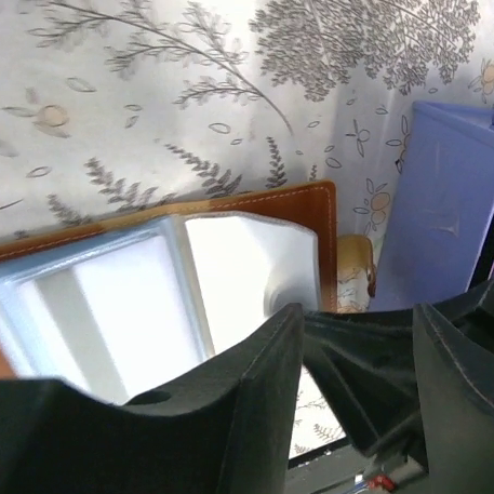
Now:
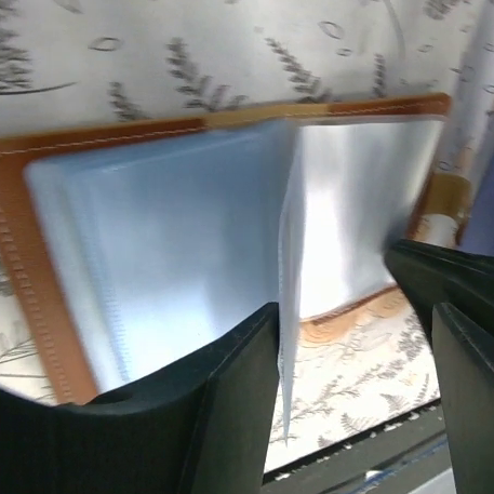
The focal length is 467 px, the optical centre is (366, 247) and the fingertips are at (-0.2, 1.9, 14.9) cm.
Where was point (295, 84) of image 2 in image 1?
[197, 172]
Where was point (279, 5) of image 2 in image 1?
[169, 121]
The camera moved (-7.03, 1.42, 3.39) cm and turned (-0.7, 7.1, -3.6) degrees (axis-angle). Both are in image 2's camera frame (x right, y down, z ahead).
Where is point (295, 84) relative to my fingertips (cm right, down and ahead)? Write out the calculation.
Match in image 1: (197, 172)
Lens distortion: small
Without the rotation = (197, 172) rotated by (0.7, -7.1, 3.6) degrees = (133, 149)
Disparity in x = 133 - 295 = -162 px
Pixels from centre = 133 - 366 = -233 px
Depth = (focal length * move right - pixels from centre * move ahead) / disparity = (467 * (-7.03) - (-233) * 3.39) / (-162) = (-3283.01 - (-789.87)) / (-162) = -2493.14 / (-162) = 15.4 cm
Right of the camera = (x - centre x) * depth / focal length = (295 - 366) * 15.4 / 467 = -2.3 cm
Down from the camera = (y - centre y) * depth / focal length = (84 - 247) * 15.4 / 467 = -5.4 cm
Offset = (right, down, depth) - fingertips = (-2.3, -5.4, 15.4) - (-0.2, 1.9, 14.9) = (-2.1, -7.3, 0.5) cm
Between the fingers? no
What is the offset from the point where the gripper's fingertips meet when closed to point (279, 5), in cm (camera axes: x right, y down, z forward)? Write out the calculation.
Match in image 1: (169, 121)
Lens distortion: small
Without the rotation = (169, 121) rotated by (0.7, -7.1, 3.6) degrees = (105, 92)
Disparity in x = 105 - 279 = -174 px
Pixels from centre = 105 - 366 = -261 px
Depth = (focal length * move right - pixels from centre * move ahead) / disparity = (467 * (-7.03) - (-261) * 3.39) / (-174) = (-3283.01 - (-884.79)) / (-174) = -2398.22 / (-174) = 13.8 cm
Right of the camera = (x - centre x) * depth / focal length = (279 - 366) * 13.8 / 467 = -2.6 cm
Down from the camera = (y - centre y) * depth / focal length = (5 - 247) * 13.8 / 467 = -7.2 cm
Offset = (right, down, depth) - fingertips = (-2.6, -7.2, 13.8) - (-0.2, 1.9, 14.9) = (-2.4, -9.1, -1.1) cm
Between the fingers? no
